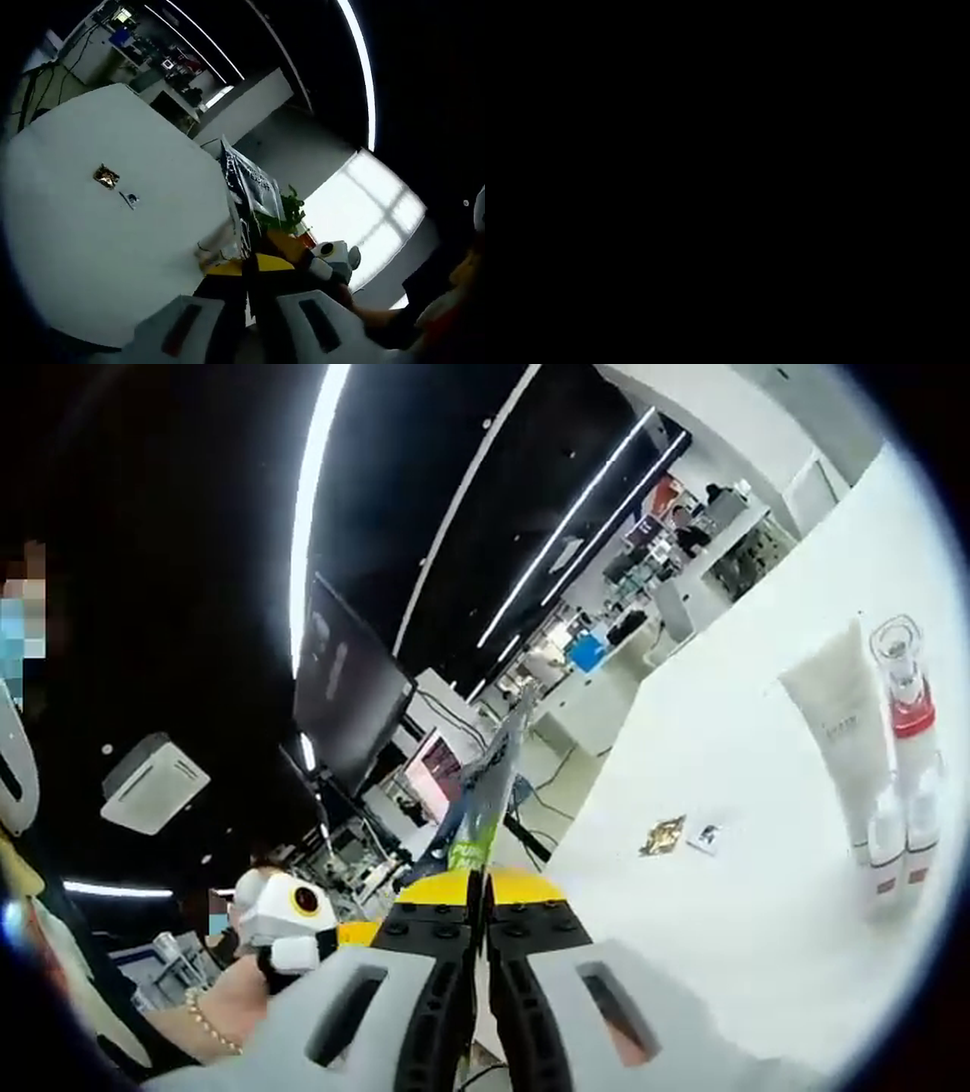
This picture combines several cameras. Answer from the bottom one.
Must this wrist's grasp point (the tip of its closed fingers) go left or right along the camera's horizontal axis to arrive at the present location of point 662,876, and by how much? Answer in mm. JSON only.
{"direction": "right", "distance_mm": 213}

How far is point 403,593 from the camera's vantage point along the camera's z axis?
10.584ft

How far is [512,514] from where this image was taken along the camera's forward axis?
323.2cm

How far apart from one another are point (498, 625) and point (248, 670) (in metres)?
4.242

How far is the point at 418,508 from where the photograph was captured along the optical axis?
2270 millimetres

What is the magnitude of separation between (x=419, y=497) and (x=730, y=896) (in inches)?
117.02

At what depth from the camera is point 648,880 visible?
338 millimetres

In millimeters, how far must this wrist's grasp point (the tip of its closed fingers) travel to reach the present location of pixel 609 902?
341

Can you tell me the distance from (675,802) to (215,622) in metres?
2.550

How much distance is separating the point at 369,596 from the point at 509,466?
1.973 metres

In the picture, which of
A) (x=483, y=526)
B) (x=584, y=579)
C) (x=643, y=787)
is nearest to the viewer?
(x=643, y=787)

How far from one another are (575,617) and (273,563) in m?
4.950

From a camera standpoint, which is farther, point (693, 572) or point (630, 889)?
point (693, 572)

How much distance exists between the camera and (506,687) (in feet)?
17.968

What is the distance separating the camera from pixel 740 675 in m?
0.476

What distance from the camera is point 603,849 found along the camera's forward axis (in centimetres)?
49.7

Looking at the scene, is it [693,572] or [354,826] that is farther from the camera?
[354,826]

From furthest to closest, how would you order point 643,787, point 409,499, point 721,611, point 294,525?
point 409,499
point 721,611
point 294,525
point 643,787

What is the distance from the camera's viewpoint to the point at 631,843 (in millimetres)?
440

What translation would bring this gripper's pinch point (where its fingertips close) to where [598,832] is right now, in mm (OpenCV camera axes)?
(210, 139, 428)

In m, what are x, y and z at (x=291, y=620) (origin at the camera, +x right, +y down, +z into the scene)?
(-1.358, -0.776, 1.928)

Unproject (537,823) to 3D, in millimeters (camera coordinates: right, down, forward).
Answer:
(565, 938, 3083)

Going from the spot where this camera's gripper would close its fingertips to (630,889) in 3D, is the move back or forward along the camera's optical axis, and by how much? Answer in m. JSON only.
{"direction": "forward", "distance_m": 0.224}

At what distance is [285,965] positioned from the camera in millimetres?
115

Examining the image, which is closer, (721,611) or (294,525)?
(294,525)

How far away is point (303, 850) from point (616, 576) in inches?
285.40

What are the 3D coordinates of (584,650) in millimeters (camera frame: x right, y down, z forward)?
(958, -718, 2806)
